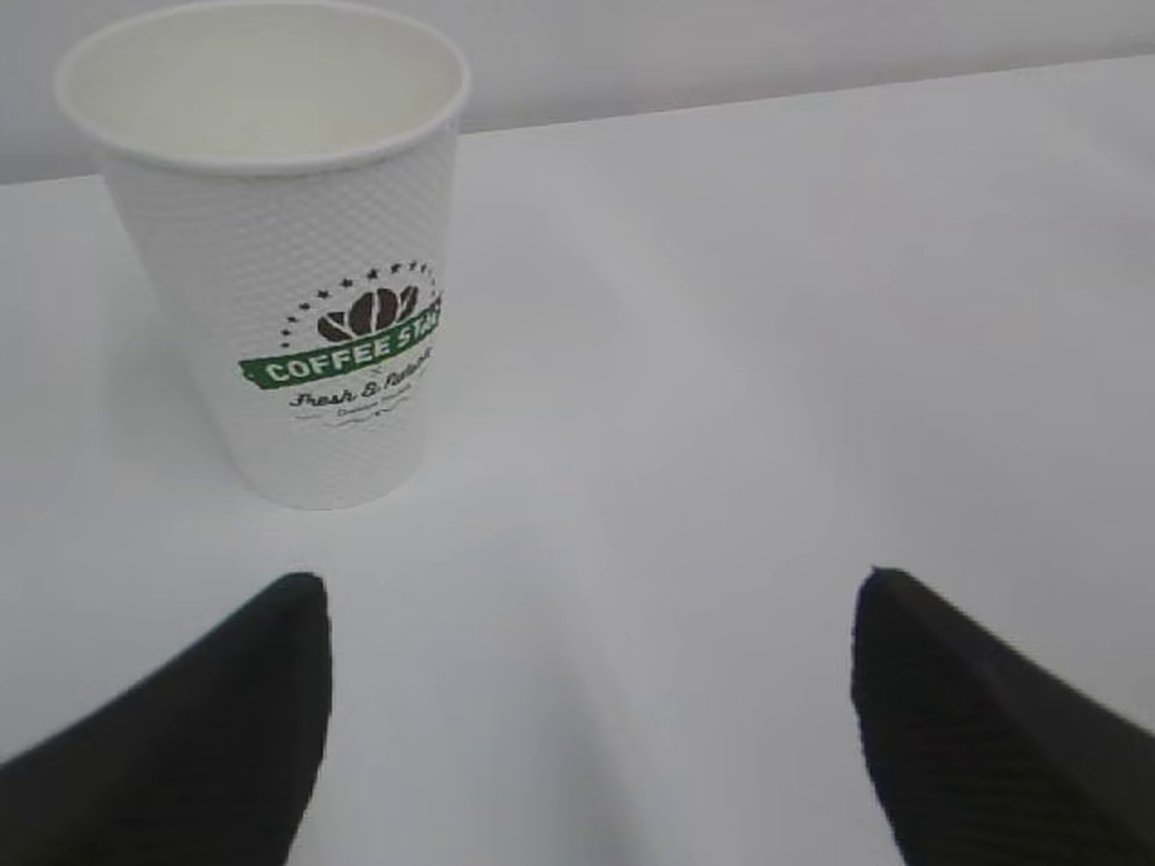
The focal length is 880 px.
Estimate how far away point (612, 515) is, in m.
0.261
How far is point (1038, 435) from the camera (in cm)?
29.8
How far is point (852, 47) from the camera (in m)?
0.512
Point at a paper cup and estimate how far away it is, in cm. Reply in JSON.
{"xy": [275, 139], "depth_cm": 24.3}
